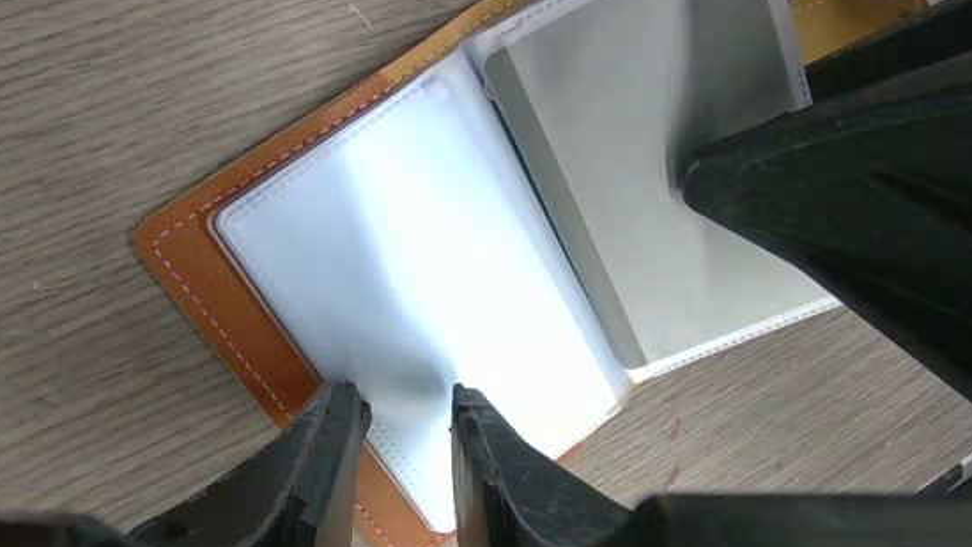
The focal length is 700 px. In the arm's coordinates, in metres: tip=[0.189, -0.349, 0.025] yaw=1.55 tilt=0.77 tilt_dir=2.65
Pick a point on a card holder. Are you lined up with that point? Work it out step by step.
Card holder: at (177, 239)
Spot straight below the gripper: (395, 399)
Gap right in the image ≈ -0.043 m
Gap up in the image ≈ 0.036 m
Image right, in the arm's axes = (cos(yaw), sin(yaw)) = (cos(1.55), sin(1.55)) = (0.021, 1.000)
Image up, in the arm's axes = (-sin(yaw), cos(yaw)) = (-1.000, 0.021)
Move = gap right × image right + gap up × image up = -0.043 × (0.021, 1.000) + 0.036 × (-1.000, 0.021) = (-0.037, -0.042) m
New position = tip + move = (0.189, -0.349) + (-0.037, -0.042) = (0.152, -0.391) m
Distance to move = √((-0.037)² + (-0.042)²) = 0.056 m
Lined up (within 0.02 m)? 0.056 ≥ 0.02, so no
